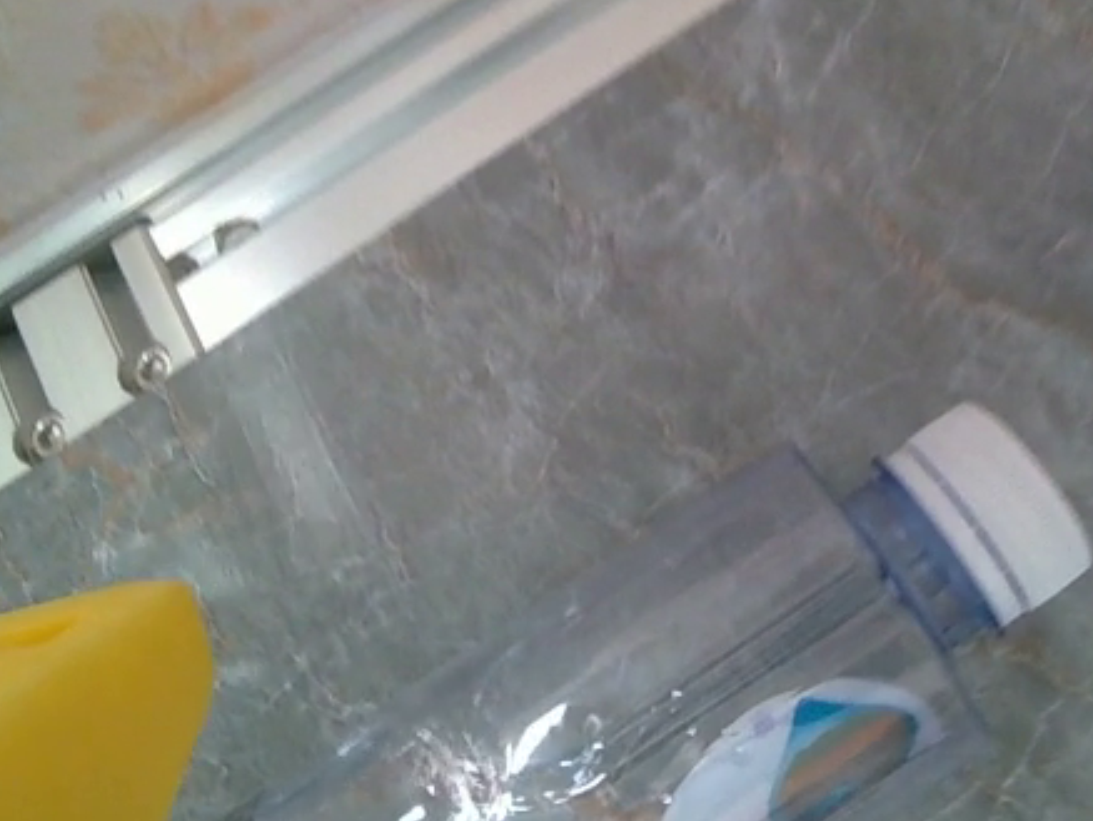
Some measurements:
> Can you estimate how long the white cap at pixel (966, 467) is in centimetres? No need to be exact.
3 centimeters
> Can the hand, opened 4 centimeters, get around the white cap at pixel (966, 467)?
yep
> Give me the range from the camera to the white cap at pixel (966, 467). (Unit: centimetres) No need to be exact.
16 centimeters
